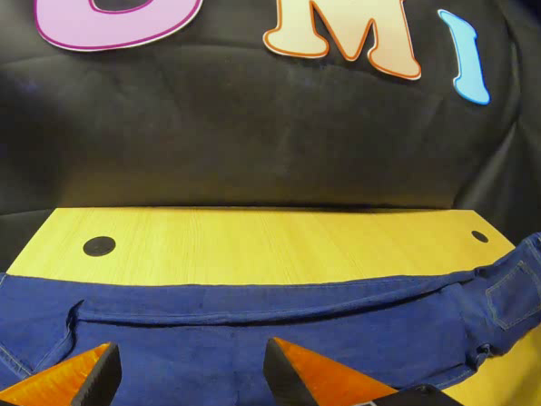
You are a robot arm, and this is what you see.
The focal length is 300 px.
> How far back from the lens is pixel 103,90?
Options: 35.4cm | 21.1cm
35.4cm
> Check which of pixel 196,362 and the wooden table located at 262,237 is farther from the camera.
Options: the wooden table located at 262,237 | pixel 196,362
the wooden table located at 262,237
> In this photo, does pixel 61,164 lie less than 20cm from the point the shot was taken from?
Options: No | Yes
No
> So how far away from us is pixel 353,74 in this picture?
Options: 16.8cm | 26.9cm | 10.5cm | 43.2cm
43.2cm
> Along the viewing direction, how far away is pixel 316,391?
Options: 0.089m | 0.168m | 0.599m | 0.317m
0.089m
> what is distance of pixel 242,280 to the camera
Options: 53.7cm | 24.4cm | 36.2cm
36.2cm
